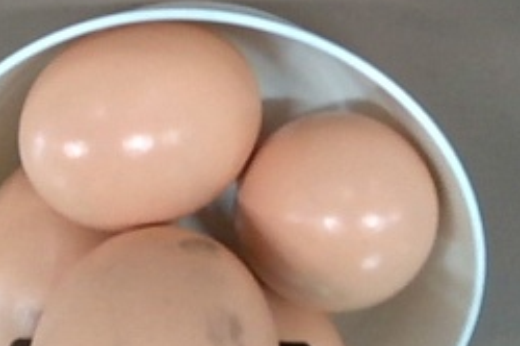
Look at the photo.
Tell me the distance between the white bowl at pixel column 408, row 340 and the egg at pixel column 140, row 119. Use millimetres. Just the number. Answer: 82
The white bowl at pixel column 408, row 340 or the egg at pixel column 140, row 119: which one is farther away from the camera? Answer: white bowl
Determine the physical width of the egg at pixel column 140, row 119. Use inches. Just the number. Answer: 1.8
